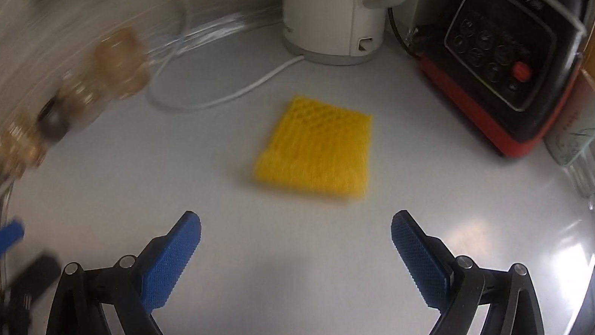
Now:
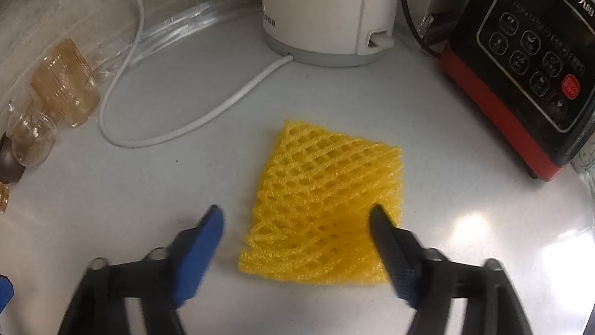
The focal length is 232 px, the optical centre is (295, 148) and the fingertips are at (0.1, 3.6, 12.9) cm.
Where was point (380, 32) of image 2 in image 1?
[367, 39]
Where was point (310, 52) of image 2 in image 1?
[317, 53]
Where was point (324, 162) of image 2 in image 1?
[317, 120]
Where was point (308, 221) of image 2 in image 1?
[303, 152]
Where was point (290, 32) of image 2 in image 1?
[302, 37]
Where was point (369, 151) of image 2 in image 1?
[349, 115]
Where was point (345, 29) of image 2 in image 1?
[341, 36]
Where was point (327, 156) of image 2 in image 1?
[319, 116]
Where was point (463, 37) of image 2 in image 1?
[435, 42]
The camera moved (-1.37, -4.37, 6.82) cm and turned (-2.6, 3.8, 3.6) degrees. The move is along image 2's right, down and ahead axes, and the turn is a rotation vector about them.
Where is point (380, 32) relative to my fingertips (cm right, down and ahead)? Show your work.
In image 1: (367, 39)
Lens distortion: too large to triangulate
Depth by eye ≈ 17.9 cm
Right of the camera ≈ 7.6 cm
Down from the camera ≈ -10.3 cm
Offset = (right, down, depth) - fingertips = (7.6, -10.3, 17.9) - (0.1, 3.6, 12.9) = (7.5, -13.9, 5.0) cm
Between the fingers? no
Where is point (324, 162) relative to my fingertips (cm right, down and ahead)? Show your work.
In image 1: (317, 120)
Lens distortion: small
Without the rotation = (317, 120) rotated by (2.6, -3.8, -3.6) degrees = (300, 109)
Shift in y = 109 - 162 = -53 px
Pixels from centre = 109 - 148 = -39 px
Depth = (focal length × move down - pixels from centre × move ahead) / shift = (232 × (-4.37) - (-39) × 6.82) / (-53) = (-1013.84 - (-265.98)) / (-53) = -747.86 / (-53) = 14.1 cm
Right of the camera = (x - centre x) × depth / focal length = (324 - 295) × 14.1 / 232 = 1.8 cm
Down from the camera = (y - centre y) × depth / focal length = (162 - 148) × 14.1 / 232 = 0.9 cm
Offset = (right, down, depth) - fingertips = (1.8, 0.9, 14.1) - (0.1, 3.6, 12.9) = (1.7, -2.7, 1.2) cm
Between the fingers? no
